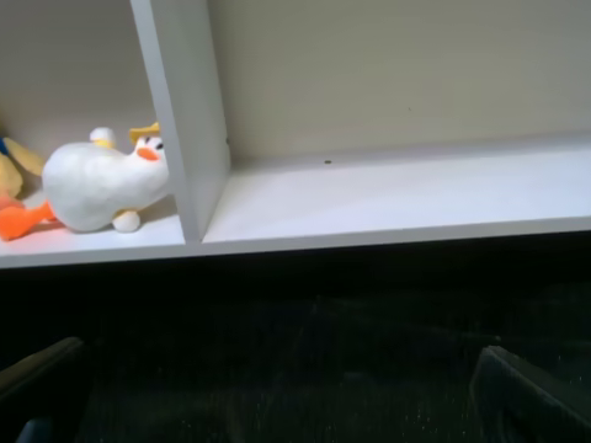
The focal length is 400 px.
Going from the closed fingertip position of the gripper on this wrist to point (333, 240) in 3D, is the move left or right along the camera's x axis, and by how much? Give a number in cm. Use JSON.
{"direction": "right", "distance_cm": 3.2}

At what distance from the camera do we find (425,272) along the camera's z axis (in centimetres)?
40.3

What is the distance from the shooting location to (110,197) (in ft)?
1.08

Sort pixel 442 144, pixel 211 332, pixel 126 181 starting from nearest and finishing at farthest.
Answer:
pixel 126 181 → pixel 211 332 → pixel 442 144

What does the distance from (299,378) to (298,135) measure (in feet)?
0.91

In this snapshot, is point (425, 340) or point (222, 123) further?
point (222, 123)

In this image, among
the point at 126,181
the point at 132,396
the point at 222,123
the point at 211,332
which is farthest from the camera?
the point at 222,123

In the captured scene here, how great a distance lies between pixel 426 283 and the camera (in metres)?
0.39

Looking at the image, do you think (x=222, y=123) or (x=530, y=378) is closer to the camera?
(x=530, y=378)

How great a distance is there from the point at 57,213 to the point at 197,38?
0.20 metres

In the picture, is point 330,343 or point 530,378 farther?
point 330,343

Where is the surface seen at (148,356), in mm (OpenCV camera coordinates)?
(-125, 114, 336)

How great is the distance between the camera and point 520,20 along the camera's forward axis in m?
0.42

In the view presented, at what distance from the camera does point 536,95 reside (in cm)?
45.2

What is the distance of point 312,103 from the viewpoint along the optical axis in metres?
0.46

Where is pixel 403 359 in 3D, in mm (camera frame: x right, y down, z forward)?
(83, 107, 312)

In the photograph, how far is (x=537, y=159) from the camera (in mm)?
413

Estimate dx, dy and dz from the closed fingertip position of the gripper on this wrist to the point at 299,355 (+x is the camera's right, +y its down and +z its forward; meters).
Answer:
(0.006, 0.076, 0.225)

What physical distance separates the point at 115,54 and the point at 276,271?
0.28 metres

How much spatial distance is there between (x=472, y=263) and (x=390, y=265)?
0.08m

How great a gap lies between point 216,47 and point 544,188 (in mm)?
347

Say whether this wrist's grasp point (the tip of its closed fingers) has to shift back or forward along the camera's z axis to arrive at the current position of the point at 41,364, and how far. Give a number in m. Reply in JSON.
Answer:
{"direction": "back", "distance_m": 0.020}

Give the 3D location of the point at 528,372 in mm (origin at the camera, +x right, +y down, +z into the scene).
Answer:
(48, 31, 83)

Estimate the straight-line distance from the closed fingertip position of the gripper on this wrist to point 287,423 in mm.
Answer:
203

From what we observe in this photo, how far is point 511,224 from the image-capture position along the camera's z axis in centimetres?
31.3

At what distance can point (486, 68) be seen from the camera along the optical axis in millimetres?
440

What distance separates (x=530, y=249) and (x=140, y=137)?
384mm
